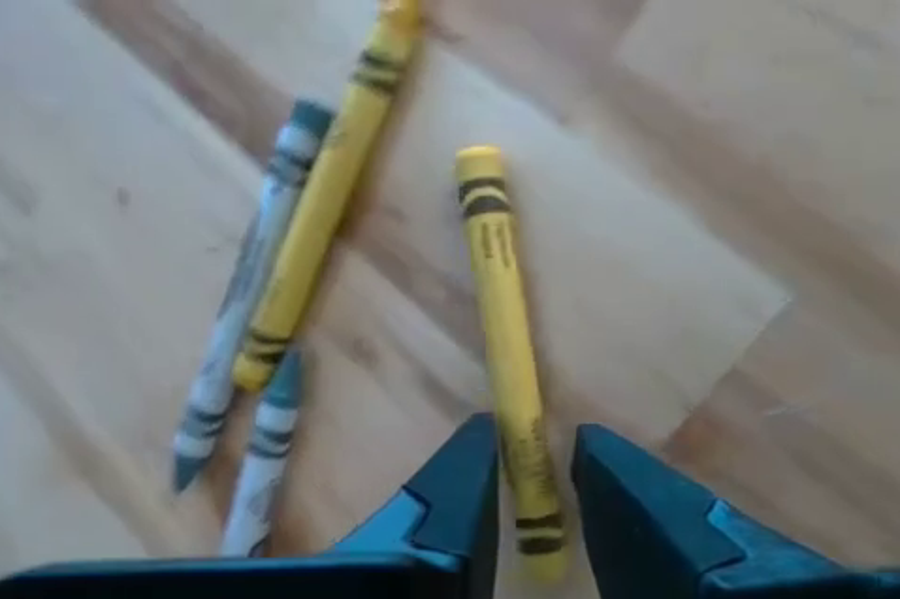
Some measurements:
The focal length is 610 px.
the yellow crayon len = 7.6 cm
